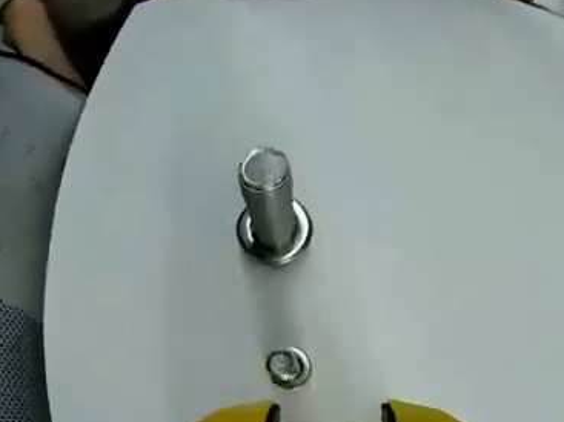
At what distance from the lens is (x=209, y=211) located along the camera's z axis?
0.189 m

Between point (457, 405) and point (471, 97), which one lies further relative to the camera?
point (471, 97)

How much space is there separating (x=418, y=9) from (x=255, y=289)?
367mm

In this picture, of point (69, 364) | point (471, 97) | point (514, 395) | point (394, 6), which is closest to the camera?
point (514, 395)

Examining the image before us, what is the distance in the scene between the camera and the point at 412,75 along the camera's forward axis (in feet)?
0.798

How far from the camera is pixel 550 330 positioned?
0.138m

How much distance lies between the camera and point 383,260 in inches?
6.60

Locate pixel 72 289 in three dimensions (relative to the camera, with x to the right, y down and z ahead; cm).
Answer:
(-13.4, 4.3, 17.1)

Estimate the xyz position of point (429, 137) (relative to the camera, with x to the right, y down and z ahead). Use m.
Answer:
(0.102, -0.055, 0.209)

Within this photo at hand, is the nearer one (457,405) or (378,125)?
(457,405)

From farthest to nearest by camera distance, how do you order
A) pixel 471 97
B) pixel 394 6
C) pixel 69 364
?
pixel 394 6 → pixel 471 97 → pixel 69 364

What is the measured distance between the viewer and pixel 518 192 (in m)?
0.186

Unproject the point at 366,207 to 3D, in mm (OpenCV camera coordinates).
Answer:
(49, -2, 184)

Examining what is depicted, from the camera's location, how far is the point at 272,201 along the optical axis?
12.3cm

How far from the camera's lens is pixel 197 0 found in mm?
344

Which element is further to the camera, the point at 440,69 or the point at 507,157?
the point at 440,69

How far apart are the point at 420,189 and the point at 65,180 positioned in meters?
0.257

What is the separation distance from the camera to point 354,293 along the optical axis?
0.160 meters

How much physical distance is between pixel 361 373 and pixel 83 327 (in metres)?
0.161

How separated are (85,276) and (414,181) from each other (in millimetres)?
215

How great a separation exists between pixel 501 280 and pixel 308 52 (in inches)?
9.16

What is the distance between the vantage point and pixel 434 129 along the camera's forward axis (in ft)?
0.697

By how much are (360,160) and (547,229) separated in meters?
0.143
